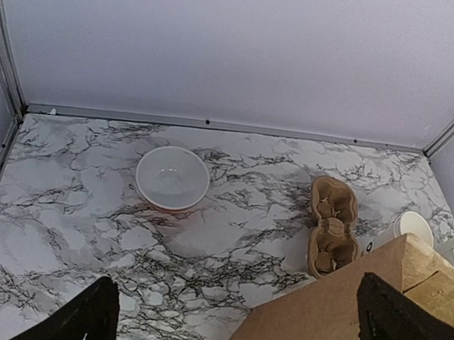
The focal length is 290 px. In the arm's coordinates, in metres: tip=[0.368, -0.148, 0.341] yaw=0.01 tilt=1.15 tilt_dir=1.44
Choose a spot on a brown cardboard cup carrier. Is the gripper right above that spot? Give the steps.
Brown cardboard cup carrier: at (333, 248)
Going straight down, the gripper lands at: (169, 330)
Gap right in the picture ≈ 0.281 m
Gap up in the picture ≈ 0.143 m
Picture right, in the arm's axes = (cos(yaw), sin(yaw)) = (cos(0.01), sin(0.01)) = (1.000, 0.010)
Picture up, in the arm's axes = (-sin(yaw), cos(yaw)) = (-0.010, 1.000)
Move = gap right × picture right + gap up × picture up = 0.281 × (1.000, 0.010) + 0.143 × (-0.010, 1.000) = (0.280, 0.146) m
Target = tip + move = (0.368, -0.148) + (0.280, 0.146) = (0.648, -0.002) m
Distance to move = √(0.280² + 0.146²) = 0.316 m
Lined up (within 0.02 m)? 0.316 ≥ 0.02, so no
